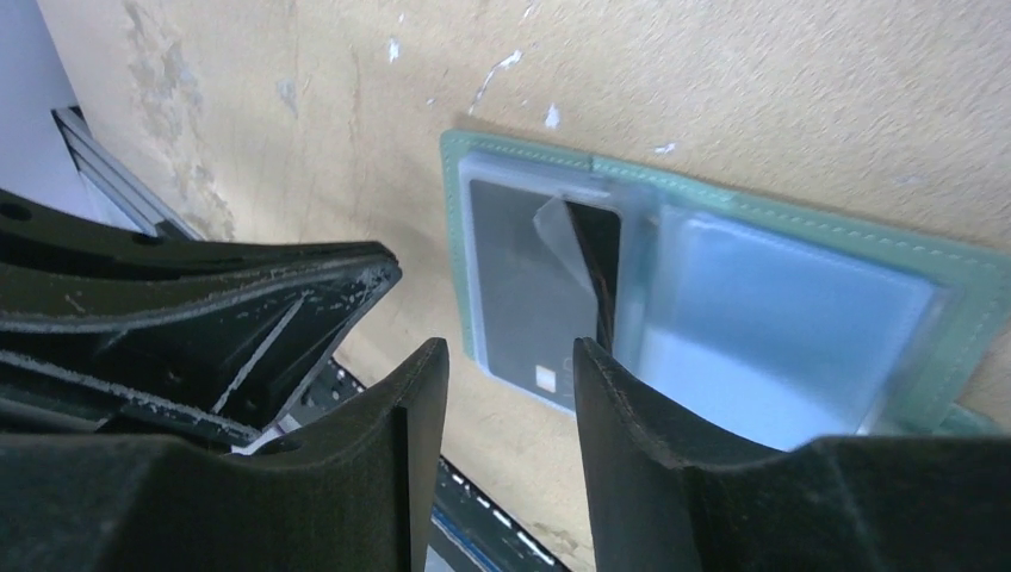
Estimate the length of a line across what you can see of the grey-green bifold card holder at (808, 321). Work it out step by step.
Real size ≈ 16.7 cm
Edge pixels: (451, 256), (978, 362)
Apparent size = √((978 − 451)² + (362 − 256)²) = 538 px
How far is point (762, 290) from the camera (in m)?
0.13
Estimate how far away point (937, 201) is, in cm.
10.8
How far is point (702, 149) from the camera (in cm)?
13.4
